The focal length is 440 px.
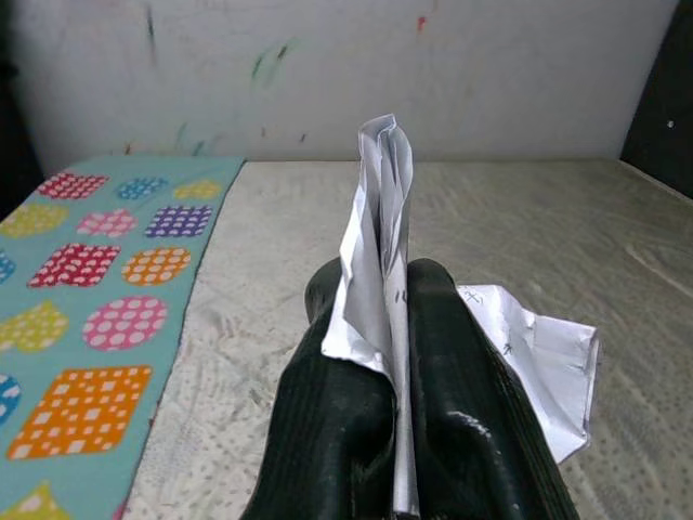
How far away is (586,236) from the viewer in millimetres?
993

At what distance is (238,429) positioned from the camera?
1.854 ft

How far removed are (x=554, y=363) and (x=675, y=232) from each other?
115.4 centimetres

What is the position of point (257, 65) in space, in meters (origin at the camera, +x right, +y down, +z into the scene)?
(-0.243, -0.529, 1.221)

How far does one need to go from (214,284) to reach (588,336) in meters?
0.765

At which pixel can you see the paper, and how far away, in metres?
(381, 206), 0.094 metres

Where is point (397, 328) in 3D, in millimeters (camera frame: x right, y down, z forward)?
(9, 12, 74)

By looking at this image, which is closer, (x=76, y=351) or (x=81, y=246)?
(x=76, y=351)

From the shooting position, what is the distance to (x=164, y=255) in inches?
35.01

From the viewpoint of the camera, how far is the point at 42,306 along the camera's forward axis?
754 millimetres

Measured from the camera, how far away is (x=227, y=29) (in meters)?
1.174

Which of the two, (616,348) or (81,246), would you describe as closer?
(616,348)

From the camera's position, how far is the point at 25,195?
1.234m

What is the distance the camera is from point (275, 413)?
0.199ft

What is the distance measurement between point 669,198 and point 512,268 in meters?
0.623

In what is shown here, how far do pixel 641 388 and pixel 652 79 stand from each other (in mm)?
1044

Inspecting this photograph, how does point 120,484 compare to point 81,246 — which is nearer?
point 120,484

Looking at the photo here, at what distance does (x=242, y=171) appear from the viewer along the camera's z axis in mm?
1245
